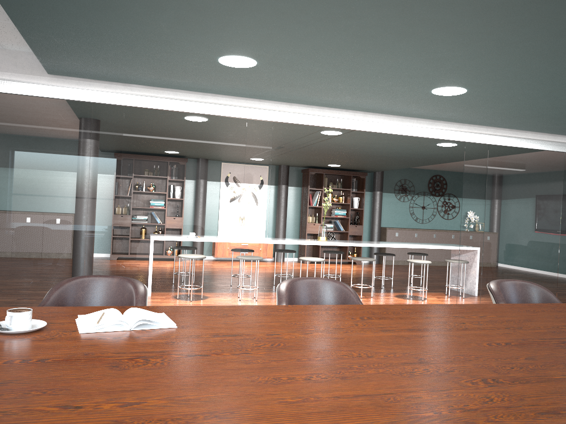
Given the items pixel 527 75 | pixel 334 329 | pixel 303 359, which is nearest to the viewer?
pixel 303 359

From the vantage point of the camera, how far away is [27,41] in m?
2.96

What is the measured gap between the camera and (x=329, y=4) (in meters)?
2.22

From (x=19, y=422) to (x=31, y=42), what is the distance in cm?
278

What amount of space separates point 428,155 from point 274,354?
6631 mm

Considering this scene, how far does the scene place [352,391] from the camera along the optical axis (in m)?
1.06

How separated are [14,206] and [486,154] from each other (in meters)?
4.39

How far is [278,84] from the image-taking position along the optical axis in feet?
12.1

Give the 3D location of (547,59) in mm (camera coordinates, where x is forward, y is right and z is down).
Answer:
(2803, 1513, -874)

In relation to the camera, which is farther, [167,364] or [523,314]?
[523,314]

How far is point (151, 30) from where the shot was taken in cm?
267

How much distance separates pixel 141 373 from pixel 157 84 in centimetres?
315

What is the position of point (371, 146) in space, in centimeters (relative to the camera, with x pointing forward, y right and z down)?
(673, 122, -91)

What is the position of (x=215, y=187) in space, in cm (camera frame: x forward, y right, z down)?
(424, -58, -21)

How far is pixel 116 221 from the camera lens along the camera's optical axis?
4.01m

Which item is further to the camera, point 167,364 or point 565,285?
point 565,285

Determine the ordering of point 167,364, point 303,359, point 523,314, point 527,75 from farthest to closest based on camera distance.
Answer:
1. point 527,75
2. point 523,314
3. point 303,359
4. point 167,364

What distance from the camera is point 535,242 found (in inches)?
206

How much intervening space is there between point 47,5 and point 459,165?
9.29 metres

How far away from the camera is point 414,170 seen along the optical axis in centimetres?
1143

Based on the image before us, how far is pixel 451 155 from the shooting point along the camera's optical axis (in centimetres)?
735

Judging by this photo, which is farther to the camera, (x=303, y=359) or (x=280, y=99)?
(x=280, y=99)

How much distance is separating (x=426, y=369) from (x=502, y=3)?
167 centimetres
